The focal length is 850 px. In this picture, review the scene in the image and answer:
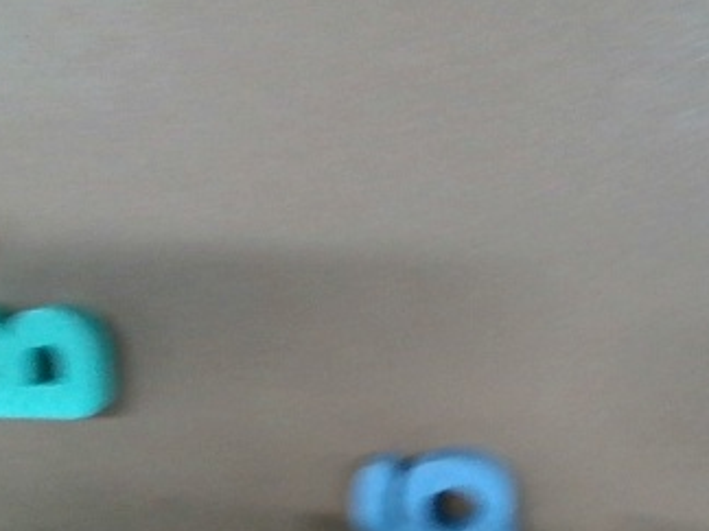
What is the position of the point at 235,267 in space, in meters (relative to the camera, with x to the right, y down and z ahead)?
(-0.026, 0.000, 0.189)

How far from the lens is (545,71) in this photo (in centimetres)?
17.3

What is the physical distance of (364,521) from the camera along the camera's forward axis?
0.589 ft

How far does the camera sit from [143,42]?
7.39 inches

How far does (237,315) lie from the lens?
0.19m

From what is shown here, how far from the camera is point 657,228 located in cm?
17.3

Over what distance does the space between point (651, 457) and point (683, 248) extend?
4.6cm

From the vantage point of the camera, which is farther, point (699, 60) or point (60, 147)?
point (60, 147)

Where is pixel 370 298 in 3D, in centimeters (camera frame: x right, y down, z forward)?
(0.4, 0.7, 18.4)

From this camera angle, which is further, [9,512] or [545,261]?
[9,512]

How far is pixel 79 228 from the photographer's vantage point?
0.20 meters

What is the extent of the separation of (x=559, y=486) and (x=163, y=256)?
101mm

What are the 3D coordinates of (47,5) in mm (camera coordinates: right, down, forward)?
(-68, -58, 191)

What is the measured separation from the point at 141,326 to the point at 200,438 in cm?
2.9

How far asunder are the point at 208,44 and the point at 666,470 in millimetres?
135

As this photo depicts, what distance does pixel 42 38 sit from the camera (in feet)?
0.63

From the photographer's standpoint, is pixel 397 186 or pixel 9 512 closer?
pixel 397 186

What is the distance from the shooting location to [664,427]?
0.18 m

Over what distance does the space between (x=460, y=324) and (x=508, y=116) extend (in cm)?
4.5

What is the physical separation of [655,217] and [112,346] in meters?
0.12

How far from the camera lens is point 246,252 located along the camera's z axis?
0.618ft
